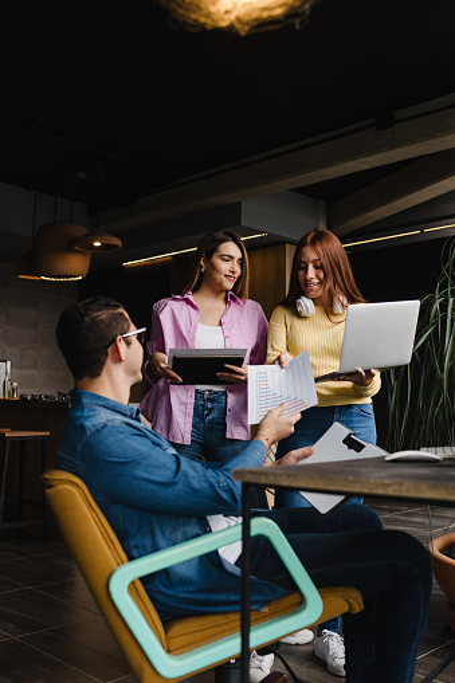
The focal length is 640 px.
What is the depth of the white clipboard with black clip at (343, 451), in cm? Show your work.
Opposite edges: (375, 445), (317, 510)
Actual span ~ 23.7 cm
Apparent span = sqrt((375 - 317)**2 + (510 - 445)**2) = 87 px
Depth = focal length * actual span / apparent span = 640 * 23.7 / 87 = 174.3 cm
